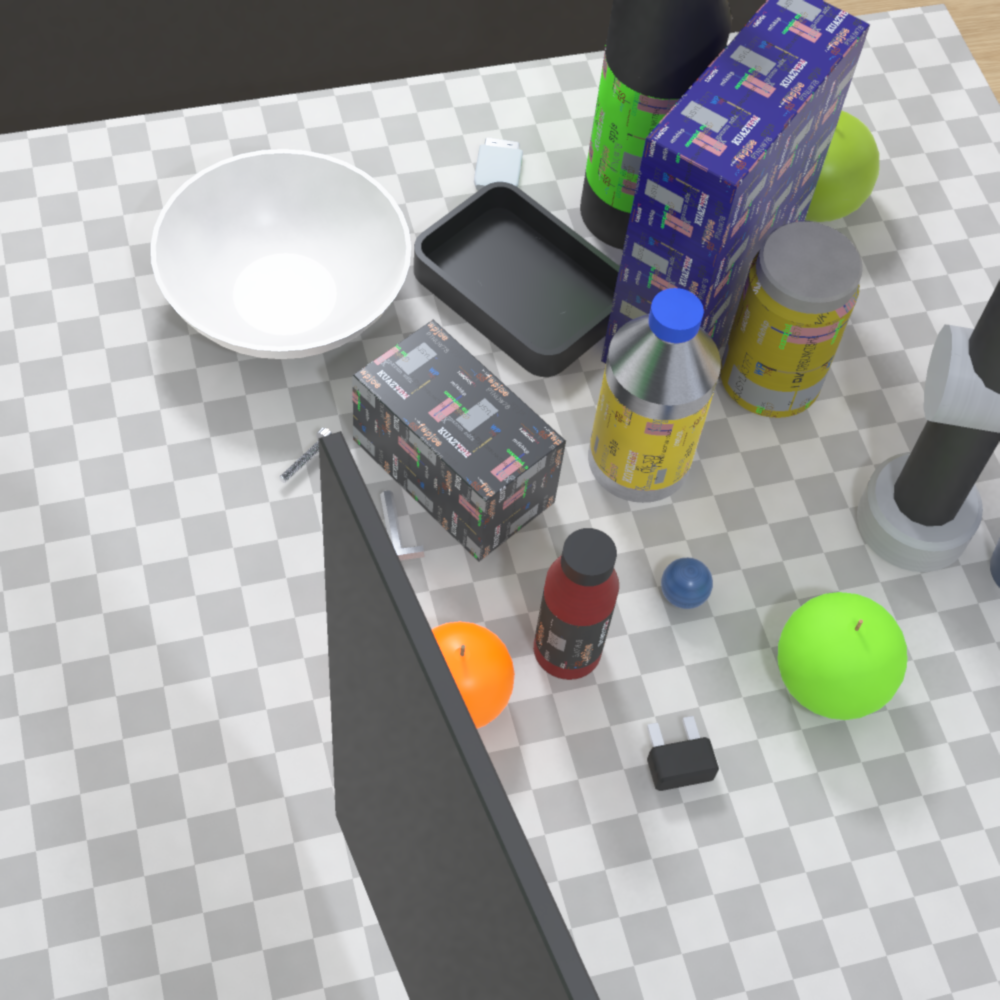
Question: Compute the norm of the vector from the bolt seen at (304, 457) to the charger seen at (681, 758).
A) 53.5 centimeters B) 93.2 centimeters C) 30.7 centimeters
Answer: C

Question: Distance, the plug seen at (498, 163) to the point at (509, 568)?
A) 33.1 centimeters B) 18.9 centimeters C) 10.8 centimeters D) 6.2 centimeters
Answer: A

Question: The bowl seen at (281, 253) is how far from the camera?
A) 116.5 centimeters B) 248.1 centimeters
Answer: A

Question: What's the straight distance from the bowl seen at (281, 253) over to the point at (630, 505)?
A) 128.7 centimeters B) 30.4 centimeters C) 62.6 centimeters
Answer: B

Question: How far is the plug seen at (498, 163) from where the picture was taken?
A) 121.8 centimeters B) 215.7 centimeters
Answer: A

Question: What's the distance to the point at (878, 244) from the camera position?
A) 174.0 centimeters B) 84.4 centimeters C) 58.7 centimeters D) 121.1 centimeters
Answer: D

Question: Find the distance between the bolt seen at (304, 457) and the camera.
A) 107.4 centimeters B) 194.7 centimeters C) 352.8 centimeters
Answer: A

Question: what is distance of the charger seen at (681, 758) to the camera
A) 97.4 centimeters B) 307.7 centimeters C) 54.8 centimeters D) 173.1 centimeters
Answer: A

